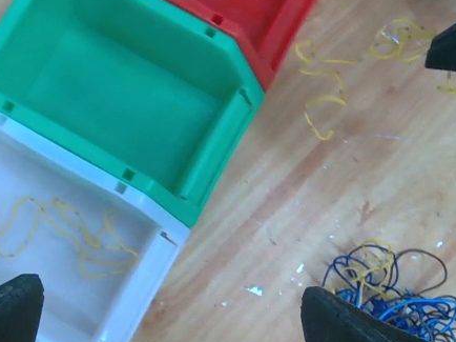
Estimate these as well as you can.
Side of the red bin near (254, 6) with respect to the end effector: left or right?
Right
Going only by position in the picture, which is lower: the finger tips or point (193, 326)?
Point (193, 326)
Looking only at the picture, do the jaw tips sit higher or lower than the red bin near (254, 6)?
Lower
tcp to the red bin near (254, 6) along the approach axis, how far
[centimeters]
About 31.8 cm
